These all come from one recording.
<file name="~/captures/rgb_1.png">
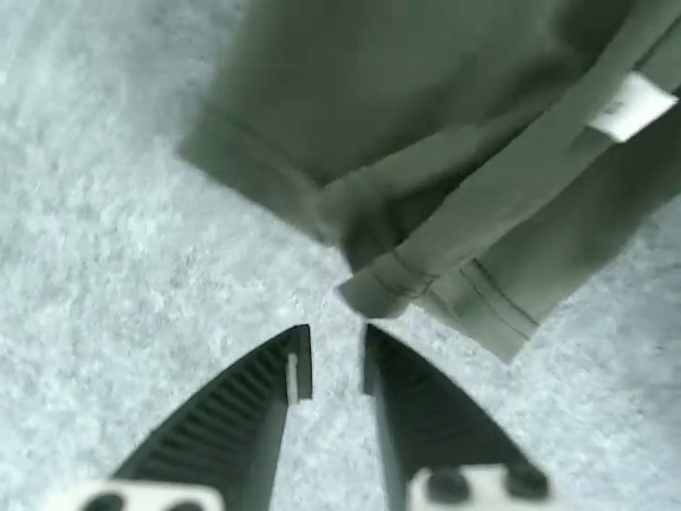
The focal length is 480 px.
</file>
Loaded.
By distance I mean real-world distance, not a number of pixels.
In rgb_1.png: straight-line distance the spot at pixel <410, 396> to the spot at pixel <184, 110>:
0.12 metres
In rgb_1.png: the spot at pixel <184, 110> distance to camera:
0.16 metres
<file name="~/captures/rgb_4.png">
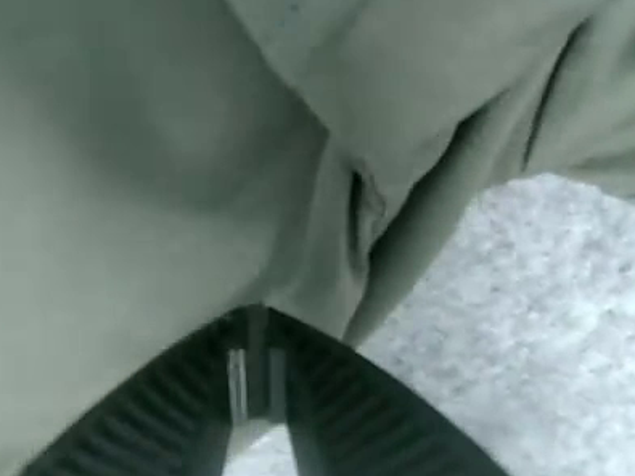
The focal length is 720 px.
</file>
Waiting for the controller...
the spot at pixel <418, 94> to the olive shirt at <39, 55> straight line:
0.06 metres
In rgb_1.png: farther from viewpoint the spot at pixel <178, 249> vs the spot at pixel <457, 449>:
the spot at pixel <178, 249>
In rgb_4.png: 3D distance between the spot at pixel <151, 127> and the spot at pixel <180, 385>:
0.04 metres
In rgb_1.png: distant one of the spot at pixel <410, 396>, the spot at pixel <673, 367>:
the spot at pixel <673, 367>
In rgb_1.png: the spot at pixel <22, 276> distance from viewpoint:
0.18 metres
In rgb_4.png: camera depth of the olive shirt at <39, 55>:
0.11 metres
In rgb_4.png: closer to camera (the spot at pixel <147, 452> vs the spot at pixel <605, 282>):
the spot at pixel <147, 452>
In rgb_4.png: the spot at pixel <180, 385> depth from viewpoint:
0.11 metres
